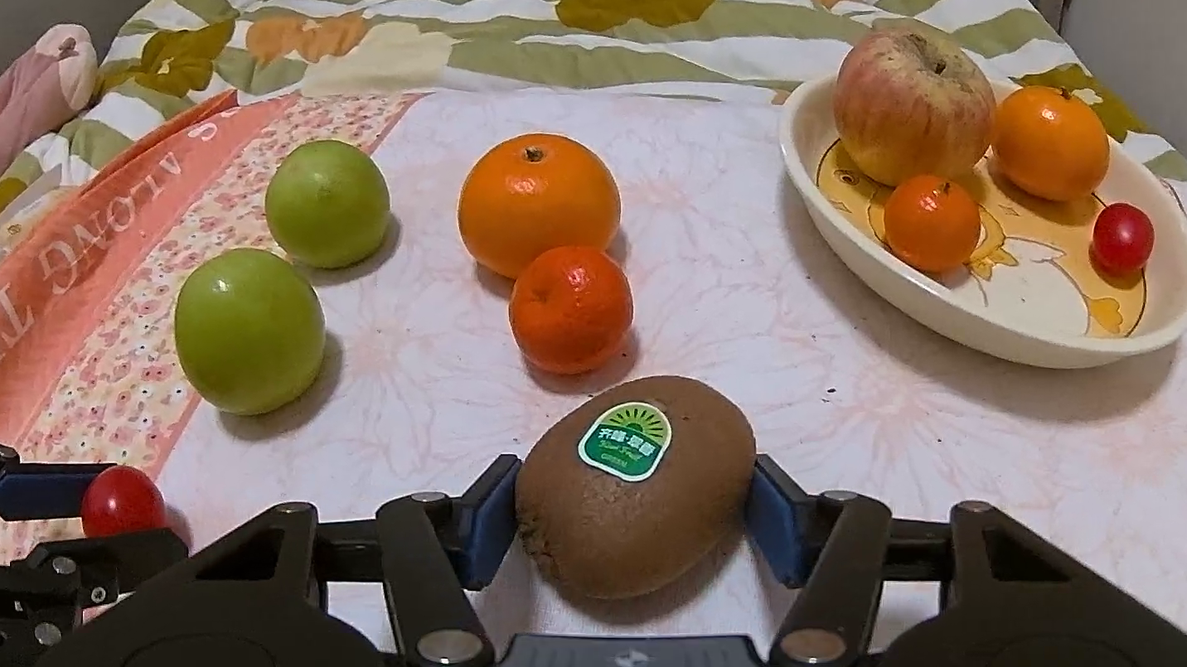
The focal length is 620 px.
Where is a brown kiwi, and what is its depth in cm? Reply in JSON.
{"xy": [603, 534], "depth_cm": 11.3}
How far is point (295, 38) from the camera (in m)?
0.850
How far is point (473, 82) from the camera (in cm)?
73.8
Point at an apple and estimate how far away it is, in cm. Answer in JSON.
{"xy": [912, 104], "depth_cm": 20.6}
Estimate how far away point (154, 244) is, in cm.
26.3
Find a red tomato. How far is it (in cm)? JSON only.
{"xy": [1124, 231], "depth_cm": 19.8}
